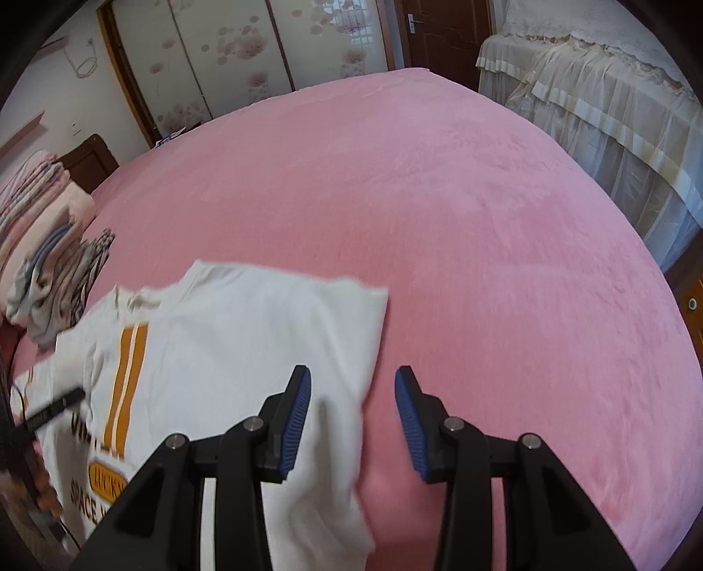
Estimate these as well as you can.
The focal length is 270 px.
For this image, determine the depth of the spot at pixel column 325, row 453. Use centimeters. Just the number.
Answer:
13.8
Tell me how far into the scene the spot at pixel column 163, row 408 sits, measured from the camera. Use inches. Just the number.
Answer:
6.8
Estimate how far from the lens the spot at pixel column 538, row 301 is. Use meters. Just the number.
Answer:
0.171
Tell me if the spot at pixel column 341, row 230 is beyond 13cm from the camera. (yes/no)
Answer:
Yes.
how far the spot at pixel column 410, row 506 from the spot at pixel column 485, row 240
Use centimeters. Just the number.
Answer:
21.3
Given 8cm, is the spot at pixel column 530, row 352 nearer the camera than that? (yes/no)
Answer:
No.
